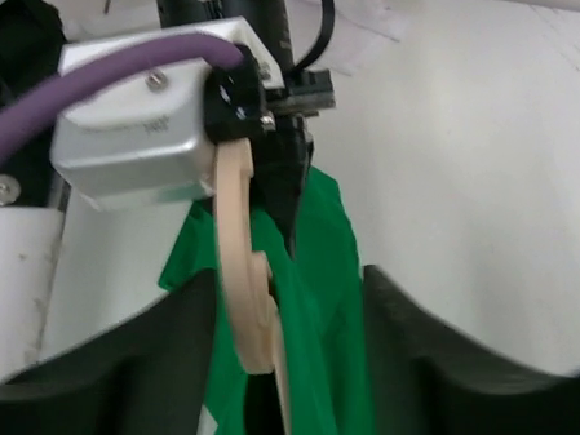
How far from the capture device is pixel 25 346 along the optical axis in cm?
42.0

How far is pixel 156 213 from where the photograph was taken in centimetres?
48.9

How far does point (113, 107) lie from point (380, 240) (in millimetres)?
406

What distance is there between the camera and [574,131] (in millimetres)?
619

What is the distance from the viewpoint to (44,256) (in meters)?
0.455

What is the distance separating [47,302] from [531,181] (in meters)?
0.515

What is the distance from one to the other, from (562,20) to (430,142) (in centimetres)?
33.3

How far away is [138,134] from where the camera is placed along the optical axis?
0.132 m

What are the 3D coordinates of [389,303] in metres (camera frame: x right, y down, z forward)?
(0.022, 0.019, 0.110)

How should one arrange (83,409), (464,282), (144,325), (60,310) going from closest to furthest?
(83,409), (144,325), (60,310), (464,282)

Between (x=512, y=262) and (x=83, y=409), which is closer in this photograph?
(x=83, y=409)

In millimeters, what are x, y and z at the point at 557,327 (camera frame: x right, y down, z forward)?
(267, 110, 499)

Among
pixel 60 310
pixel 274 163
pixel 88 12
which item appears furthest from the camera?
pixel 88 12

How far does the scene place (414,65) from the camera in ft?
2.052

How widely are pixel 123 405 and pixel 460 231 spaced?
500mm

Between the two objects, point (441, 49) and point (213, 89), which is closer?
point (213, 89)

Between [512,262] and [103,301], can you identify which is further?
[512,262]

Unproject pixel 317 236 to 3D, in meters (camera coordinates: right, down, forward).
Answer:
(0.025, 0.018, 0.470)

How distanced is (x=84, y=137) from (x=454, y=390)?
112mm

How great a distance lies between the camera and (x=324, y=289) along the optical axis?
1.473ft

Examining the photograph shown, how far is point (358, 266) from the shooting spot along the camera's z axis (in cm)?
47.4

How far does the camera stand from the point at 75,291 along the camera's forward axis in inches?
17.59

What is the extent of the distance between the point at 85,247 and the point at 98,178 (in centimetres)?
35.5
